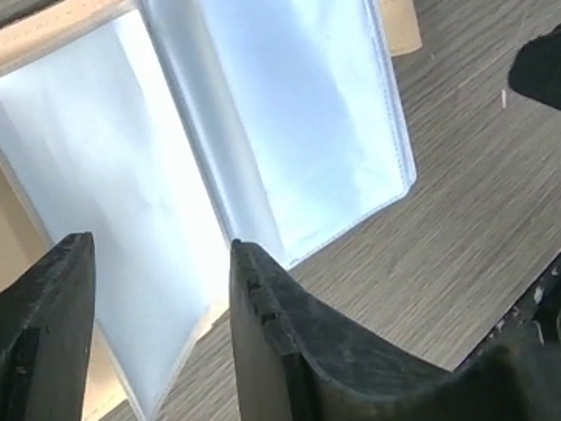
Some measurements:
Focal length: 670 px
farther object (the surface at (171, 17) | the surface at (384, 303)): surface at (384, 303)
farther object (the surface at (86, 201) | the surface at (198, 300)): surface at (198, 300)
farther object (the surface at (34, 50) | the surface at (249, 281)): surface at (34, 50)
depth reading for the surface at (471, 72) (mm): 287
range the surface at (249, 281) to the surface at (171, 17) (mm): 93
